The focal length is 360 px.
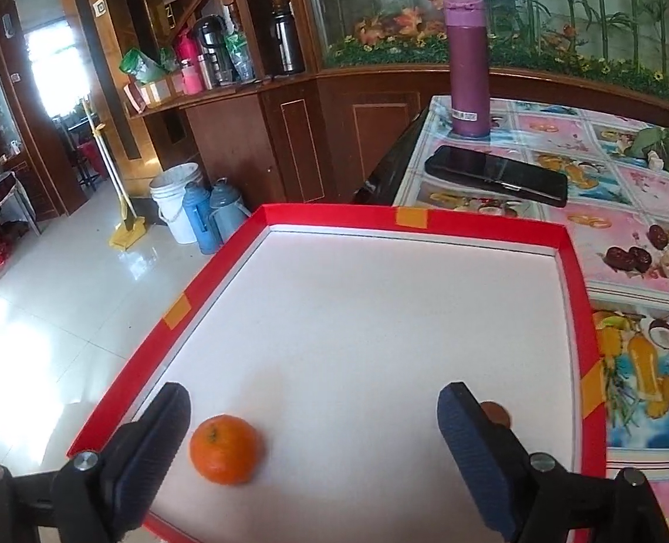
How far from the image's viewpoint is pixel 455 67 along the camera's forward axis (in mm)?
446

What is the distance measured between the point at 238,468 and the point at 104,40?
215.0 cm

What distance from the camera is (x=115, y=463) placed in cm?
6.2

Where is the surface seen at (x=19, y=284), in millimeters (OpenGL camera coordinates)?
(-2355, -64, -1936)

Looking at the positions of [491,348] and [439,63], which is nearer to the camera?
[491,348]

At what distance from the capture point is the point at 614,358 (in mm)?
184

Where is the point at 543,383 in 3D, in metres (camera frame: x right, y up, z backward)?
(0.118, -0.061, -0.170)

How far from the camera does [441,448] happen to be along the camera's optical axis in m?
0.154

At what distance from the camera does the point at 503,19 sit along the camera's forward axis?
1.009 metres

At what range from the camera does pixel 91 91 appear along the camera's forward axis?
157.6 centimetres

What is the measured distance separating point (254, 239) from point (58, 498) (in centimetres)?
27.3

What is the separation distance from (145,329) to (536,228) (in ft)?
4.990

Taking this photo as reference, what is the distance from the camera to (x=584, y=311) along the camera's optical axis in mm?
177

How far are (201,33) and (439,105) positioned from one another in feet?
4.675

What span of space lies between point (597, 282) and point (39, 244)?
359.6 cm

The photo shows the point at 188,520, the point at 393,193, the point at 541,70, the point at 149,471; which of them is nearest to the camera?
the point at 149,471

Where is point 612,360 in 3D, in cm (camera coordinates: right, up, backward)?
(18.9, -5.6, -18.4)

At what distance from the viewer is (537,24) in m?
0.960

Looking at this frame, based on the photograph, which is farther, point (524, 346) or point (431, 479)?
point (524, 346)

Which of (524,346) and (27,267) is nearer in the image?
(524,346)

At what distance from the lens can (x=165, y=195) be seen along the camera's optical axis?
1.649m

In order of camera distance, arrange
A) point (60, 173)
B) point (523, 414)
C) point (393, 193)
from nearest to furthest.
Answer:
point (523, 414), point (393, 193), point (60, 173)

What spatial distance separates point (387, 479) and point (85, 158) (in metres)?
4.117
